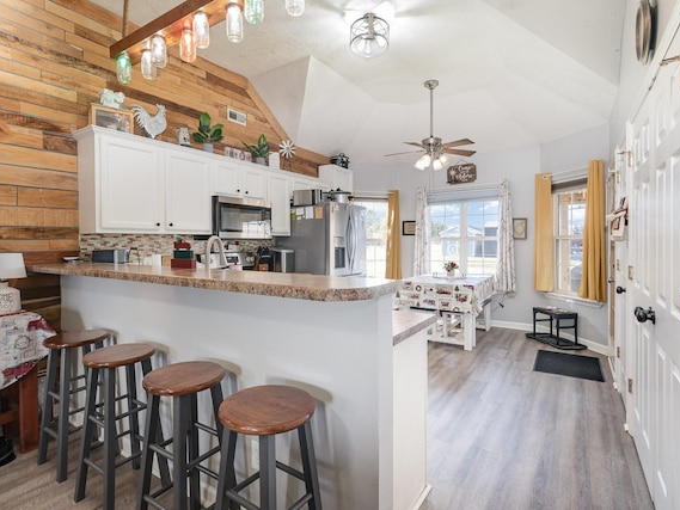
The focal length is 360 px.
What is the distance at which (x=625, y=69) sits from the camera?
2.97m

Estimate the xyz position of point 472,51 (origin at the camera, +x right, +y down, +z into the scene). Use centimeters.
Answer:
(136, -210, 378)

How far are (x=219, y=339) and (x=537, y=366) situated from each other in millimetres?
3513

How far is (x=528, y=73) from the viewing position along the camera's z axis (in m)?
4.00

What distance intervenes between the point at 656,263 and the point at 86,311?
10.9 ft

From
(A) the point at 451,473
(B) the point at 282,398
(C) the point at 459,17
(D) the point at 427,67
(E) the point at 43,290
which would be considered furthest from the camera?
(D) the point at 427,67

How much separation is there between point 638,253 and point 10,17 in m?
4.43

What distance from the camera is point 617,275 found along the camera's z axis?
3.19m

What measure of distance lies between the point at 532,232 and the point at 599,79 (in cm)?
224

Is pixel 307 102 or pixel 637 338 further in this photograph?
pixel 307 102

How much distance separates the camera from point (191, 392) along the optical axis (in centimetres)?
140

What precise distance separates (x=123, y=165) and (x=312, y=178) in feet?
8.24

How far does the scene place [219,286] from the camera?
1366 mm

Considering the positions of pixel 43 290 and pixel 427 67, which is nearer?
pixel 43 290

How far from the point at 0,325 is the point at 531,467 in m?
3.25

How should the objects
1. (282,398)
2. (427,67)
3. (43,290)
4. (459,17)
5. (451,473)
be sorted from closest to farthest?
(282,398), (451,473), (43,290), (459,17), (427,67)

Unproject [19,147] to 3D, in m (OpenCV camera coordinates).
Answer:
(-2.31, -0.78, 2.48)

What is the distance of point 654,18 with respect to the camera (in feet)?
6.06

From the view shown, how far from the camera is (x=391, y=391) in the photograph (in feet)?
4.53

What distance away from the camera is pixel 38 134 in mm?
2579

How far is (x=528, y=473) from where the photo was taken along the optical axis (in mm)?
2089

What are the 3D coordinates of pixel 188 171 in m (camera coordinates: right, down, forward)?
(-1.42, -0.78, 3.28)

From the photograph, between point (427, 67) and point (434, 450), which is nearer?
point (434, 450)
